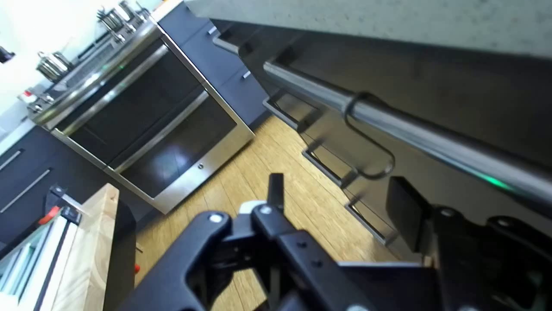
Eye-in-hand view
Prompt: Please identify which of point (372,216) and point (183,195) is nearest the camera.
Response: point (372,216)

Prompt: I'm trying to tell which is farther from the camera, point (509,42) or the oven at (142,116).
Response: oven at (142,116)

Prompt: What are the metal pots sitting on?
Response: The pots are on top of the stove, above the oven.

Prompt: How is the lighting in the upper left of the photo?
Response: It is very bright there, with the wall looking washed out to white.

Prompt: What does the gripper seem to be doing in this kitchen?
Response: It seems to be working near a thin hook on a bar, perhaps to hang it or take it off.

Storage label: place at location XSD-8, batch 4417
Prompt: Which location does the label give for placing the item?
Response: The label gives location XSD-8.

